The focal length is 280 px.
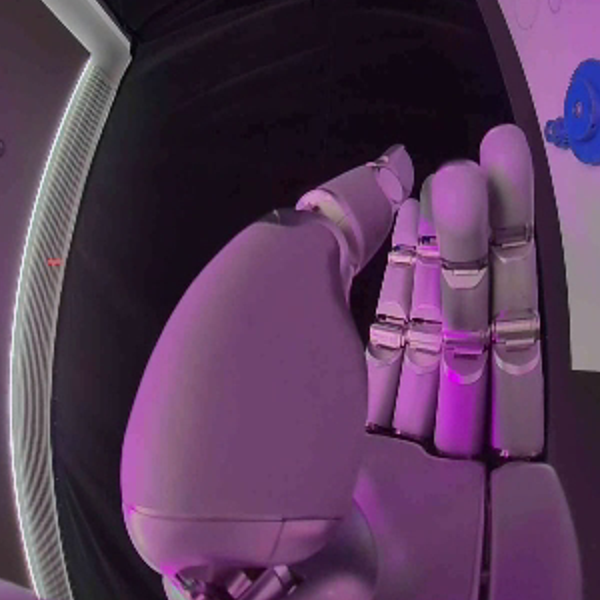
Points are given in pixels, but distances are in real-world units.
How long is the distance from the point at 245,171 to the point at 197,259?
233mm

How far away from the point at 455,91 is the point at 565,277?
55.5cm

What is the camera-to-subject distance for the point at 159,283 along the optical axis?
77.8 centimetres

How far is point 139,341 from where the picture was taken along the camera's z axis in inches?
30.95

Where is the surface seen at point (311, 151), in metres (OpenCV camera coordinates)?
(0.022, -0.294, 0.629)

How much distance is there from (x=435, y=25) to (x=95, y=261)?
1.403 m

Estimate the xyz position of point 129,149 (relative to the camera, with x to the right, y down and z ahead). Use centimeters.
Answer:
(-77.0, -50.7, 100.3)

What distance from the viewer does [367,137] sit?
1.894ft

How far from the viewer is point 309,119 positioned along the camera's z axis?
2.121 ft

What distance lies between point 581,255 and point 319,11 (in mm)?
978

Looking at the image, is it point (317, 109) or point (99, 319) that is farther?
point (99, 319)

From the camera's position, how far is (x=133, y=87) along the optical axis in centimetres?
114.5

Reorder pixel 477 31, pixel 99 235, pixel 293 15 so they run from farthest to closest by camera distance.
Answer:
1. pixel 99 235
2. pixel 293 15
3. pixel 477 31

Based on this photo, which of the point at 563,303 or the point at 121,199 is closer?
the point at 563,303

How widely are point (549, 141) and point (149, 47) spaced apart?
73.80 inches

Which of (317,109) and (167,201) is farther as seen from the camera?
(167,201)

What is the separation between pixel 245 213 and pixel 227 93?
1.335 feet

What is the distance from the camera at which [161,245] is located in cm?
79.9

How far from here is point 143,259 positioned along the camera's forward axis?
82.9cm

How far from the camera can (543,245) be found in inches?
7.62

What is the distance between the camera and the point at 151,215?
0.846 m

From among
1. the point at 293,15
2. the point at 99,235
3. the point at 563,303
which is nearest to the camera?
the point at 563,303

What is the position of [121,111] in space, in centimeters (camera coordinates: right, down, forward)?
(-97.5, -76.2, 113.7)
